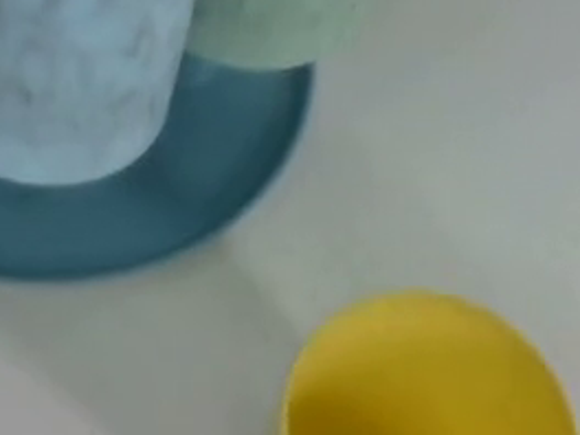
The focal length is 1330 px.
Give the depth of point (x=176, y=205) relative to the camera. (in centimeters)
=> 42.8 cm
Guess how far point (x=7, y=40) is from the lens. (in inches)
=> 12.5 in
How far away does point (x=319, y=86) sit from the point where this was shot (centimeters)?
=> 46.8 cm
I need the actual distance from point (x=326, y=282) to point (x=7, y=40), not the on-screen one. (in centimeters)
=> 15.4 cm
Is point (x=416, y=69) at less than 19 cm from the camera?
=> No
